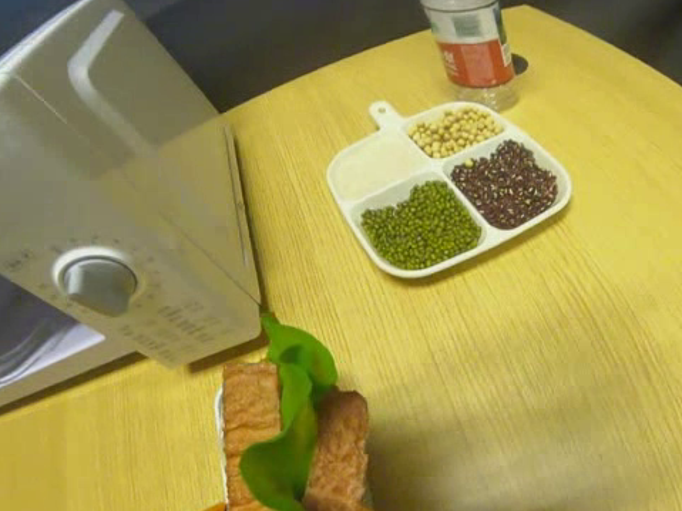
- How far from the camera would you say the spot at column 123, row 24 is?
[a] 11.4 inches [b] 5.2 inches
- [a] 11.4 inches
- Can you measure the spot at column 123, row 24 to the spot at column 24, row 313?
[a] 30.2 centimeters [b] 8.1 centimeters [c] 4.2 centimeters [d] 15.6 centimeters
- [a] 30.2 centimeters
